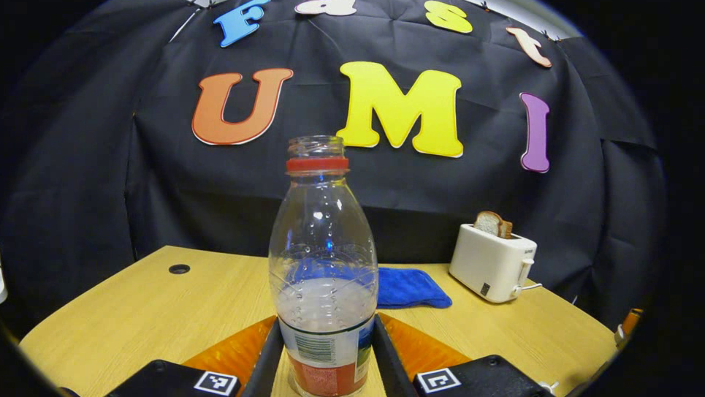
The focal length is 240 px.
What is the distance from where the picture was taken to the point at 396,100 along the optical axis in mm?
564

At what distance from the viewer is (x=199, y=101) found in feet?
1.821

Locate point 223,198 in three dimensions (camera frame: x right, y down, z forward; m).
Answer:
(-0.348, -0.008, 0.568)

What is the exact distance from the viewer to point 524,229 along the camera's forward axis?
2.064 ft

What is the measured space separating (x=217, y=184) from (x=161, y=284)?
0.338 metres

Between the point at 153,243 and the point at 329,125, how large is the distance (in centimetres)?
72.2

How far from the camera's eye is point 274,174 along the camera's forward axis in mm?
571

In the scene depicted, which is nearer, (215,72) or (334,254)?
(334,254)

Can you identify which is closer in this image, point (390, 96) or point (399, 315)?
point (399, 315)

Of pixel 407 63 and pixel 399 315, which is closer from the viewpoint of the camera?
pixel 399 315

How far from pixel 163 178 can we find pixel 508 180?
3.475 feet

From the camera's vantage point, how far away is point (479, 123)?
0.583 m

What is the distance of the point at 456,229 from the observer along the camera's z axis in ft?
1.976

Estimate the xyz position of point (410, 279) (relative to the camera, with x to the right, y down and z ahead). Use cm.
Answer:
(12.9, 19.6, 46.9)

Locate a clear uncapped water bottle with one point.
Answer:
(324, 262)

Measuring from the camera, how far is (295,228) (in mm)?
105

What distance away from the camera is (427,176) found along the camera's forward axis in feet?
1.896

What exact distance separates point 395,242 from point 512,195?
41.8cm
